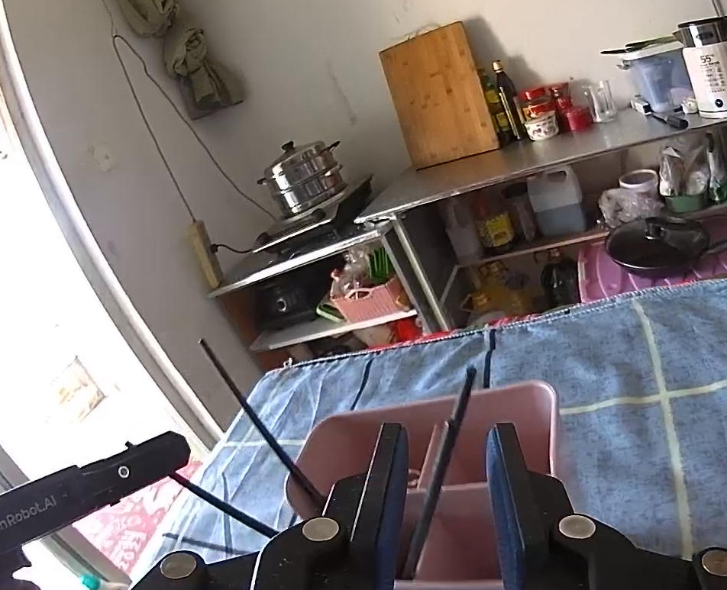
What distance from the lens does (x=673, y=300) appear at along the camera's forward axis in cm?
40.6

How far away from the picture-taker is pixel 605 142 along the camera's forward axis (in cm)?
99.9

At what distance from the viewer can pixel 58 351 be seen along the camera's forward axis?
3.391 m

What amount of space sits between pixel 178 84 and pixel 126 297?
0.850m

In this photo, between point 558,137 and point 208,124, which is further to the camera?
point 208,124

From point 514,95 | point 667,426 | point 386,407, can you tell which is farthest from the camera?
point 514,95

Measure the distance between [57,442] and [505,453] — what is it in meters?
4.123

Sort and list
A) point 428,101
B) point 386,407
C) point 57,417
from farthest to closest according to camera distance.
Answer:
1. point 57,417
2. point 428,101
3. point 386,407

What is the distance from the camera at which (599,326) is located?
0.435 m

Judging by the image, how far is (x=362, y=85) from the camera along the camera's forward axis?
1550mm

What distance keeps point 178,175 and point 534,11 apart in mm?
1304

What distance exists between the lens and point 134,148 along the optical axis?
1414 millimetres

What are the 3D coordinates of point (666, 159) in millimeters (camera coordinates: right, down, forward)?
(840, -405, 1095)

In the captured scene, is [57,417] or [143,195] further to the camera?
[57,417]

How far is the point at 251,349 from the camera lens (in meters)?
1.703

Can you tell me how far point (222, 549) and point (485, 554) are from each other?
0.313 meters

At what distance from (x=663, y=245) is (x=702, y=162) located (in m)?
0.356

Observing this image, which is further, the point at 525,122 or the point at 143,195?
the point at 143,195

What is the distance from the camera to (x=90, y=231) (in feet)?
4.159

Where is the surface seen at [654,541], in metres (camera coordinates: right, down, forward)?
(0.179, 0.157, 0.225)

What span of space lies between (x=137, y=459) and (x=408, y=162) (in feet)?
5.119

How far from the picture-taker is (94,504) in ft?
0.501

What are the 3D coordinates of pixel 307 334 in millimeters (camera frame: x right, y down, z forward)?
(-189, 130, 1562)
